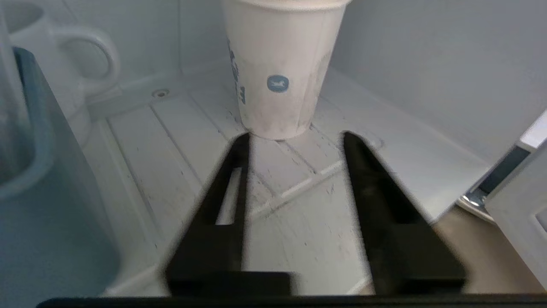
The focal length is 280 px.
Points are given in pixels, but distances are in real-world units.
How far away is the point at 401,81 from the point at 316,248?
0.421 ft

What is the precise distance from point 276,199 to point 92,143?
0.123m

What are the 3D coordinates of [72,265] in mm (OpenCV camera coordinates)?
(-77, 43, 105)

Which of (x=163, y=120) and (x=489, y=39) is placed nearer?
(x=489, y=39)

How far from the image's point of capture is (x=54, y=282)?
4.12 inches

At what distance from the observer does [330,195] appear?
0.547ft

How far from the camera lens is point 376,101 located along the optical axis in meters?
0.217

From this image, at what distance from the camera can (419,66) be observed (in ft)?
0.584

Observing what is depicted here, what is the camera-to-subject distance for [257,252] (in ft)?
0.461

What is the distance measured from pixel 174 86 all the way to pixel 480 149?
0.221 m

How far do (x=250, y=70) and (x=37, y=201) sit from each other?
115 mm

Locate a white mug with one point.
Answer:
(64, 47)

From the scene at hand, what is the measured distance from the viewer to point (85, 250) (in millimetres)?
107

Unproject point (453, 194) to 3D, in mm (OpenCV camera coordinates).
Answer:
(113, 26, 175)

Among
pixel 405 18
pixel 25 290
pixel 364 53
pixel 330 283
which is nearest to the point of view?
pixel 25 290

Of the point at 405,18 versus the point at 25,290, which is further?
the point at 405,18

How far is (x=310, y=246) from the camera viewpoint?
14.5 centimetres

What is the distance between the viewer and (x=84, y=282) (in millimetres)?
115
